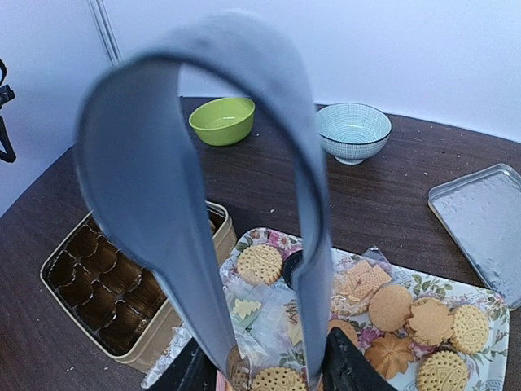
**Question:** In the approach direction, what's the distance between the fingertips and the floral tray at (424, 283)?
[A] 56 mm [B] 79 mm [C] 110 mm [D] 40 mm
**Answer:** [C]

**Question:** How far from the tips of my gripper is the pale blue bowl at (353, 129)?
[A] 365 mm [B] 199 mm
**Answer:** [A]

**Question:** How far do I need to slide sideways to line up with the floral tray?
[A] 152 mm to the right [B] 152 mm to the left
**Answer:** [A]

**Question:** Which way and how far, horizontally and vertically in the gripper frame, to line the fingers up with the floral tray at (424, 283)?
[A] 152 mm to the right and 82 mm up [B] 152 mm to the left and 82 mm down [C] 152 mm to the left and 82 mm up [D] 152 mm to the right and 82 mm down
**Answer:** [D]

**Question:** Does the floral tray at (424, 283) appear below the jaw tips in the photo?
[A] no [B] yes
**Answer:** [A]

